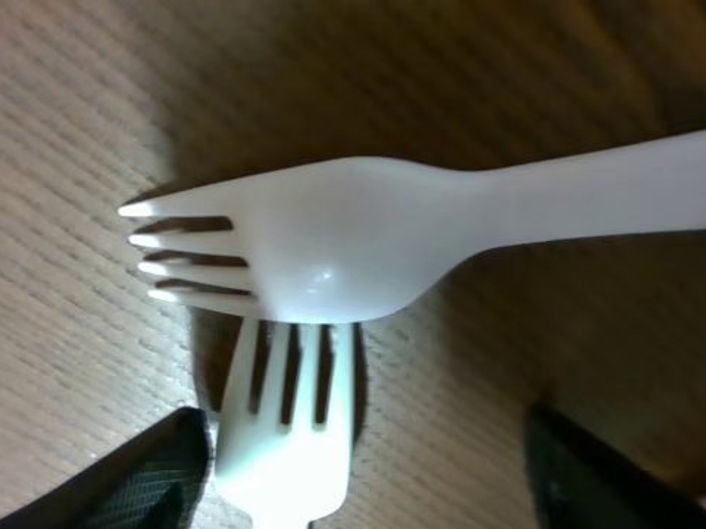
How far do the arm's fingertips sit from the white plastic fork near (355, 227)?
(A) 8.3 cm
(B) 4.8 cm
(B)
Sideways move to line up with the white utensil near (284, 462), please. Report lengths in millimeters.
left: 13 mm
